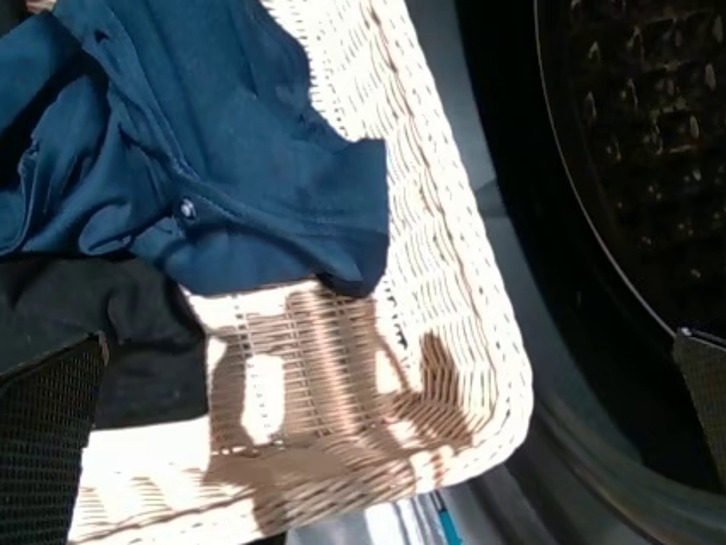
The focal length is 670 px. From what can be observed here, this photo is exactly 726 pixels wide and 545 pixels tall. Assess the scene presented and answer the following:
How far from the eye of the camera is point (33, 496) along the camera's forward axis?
79 mm

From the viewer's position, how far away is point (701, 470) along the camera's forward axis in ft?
0.80

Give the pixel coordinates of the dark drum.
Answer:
(713, 106)

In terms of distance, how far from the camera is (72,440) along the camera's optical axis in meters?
0.09

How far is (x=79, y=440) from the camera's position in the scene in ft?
0.31

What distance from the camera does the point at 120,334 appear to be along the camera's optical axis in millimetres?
307

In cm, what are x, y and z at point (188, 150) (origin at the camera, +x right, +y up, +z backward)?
(-7.8, 5.4, -29.5)

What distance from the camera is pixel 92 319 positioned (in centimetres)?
30.0

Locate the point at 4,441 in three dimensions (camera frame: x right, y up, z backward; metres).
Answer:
(-0.041, -0.019, -0.073)

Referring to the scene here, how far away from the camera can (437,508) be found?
1.649 feet

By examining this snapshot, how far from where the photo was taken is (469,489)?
1.389 feet

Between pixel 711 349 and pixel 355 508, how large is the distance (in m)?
0.22
